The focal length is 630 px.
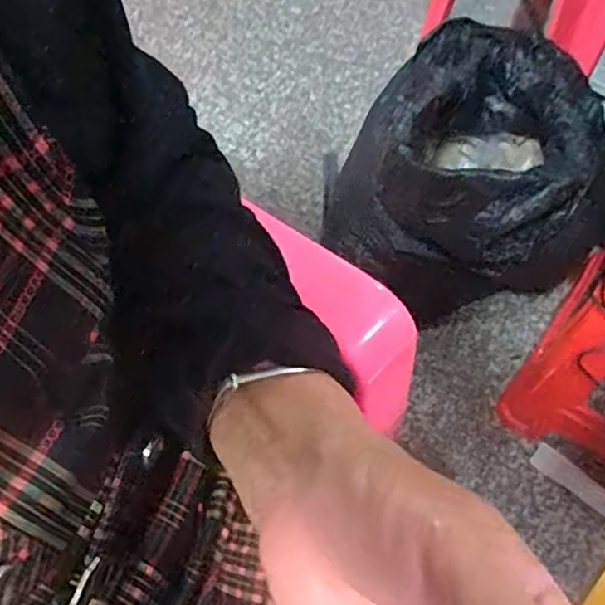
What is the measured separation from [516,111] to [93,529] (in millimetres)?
766

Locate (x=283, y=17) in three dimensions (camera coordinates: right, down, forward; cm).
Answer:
(-4.0, -59.7, 132.1)

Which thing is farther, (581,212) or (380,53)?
(380,53)

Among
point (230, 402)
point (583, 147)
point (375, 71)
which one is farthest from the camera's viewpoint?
point (375, 71)

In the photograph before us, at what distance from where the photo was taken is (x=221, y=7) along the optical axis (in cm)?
134.6

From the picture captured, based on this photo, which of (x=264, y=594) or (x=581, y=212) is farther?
(x=581, y=212)

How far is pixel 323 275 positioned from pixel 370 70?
948mm

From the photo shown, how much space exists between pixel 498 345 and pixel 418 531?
76.5 cm

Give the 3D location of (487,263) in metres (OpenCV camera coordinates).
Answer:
(0.231, -0.049, 0.783)

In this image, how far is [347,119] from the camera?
1.14 m

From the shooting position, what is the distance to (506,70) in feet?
2.70

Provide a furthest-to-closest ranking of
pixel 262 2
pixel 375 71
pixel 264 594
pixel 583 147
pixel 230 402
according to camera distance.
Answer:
pixel 262 2 → pixel 375 71 → pixel 583 147 → pixel 264 594 → pixel 230 402

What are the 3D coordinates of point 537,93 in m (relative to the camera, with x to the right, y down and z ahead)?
(0.295, -0.263, 0.791)

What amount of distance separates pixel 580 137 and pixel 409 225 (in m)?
0.22

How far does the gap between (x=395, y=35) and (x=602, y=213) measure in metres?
0.64

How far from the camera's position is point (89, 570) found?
267 mm

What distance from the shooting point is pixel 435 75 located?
2.497 feet

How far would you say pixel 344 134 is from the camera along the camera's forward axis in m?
1.11

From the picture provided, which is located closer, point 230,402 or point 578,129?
point 230,402

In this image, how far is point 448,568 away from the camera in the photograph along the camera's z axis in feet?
0.55

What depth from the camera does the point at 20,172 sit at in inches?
8.33

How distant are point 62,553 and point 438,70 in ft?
2.24

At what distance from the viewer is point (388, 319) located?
0.35 metres
